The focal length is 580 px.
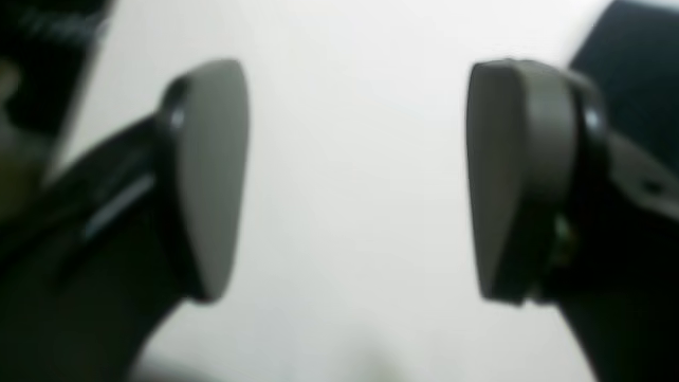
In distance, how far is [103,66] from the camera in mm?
277

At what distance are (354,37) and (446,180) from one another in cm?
7.0

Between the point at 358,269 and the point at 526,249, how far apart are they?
13.3cm

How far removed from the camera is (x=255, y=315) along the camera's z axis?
22.9 cm

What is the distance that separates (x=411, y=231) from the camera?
210mm

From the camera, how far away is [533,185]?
3.12 inches

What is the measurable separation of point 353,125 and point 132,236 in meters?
0.149

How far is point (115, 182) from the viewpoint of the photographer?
8.0cm

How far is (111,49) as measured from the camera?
276mm

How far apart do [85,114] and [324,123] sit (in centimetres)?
12.5

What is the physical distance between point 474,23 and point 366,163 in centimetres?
6.7

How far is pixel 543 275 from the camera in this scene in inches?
3.55

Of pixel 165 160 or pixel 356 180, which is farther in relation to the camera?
pixel 356 180

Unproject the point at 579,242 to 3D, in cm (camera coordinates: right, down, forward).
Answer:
(3.6, 0.8, 8.6)

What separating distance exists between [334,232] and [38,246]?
0.156 meters

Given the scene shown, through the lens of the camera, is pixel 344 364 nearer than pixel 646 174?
No

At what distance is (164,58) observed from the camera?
0.865ft

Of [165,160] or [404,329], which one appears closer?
[165,160]

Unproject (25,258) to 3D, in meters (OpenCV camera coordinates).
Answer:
(-0.035, 0.007, 0.066)

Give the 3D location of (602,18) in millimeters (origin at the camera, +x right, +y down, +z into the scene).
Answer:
(91, -60, 191)

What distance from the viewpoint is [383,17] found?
0.224 m
